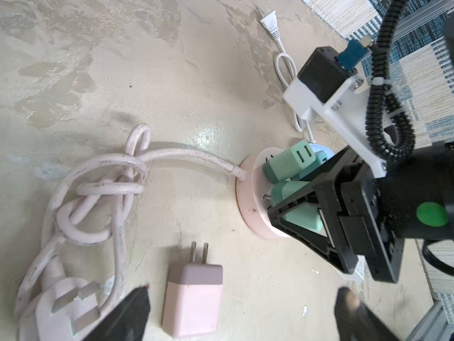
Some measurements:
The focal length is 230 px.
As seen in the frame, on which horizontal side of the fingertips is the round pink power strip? Right.
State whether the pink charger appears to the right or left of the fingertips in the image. Left.
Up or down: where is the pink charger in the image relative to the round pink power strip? Down.
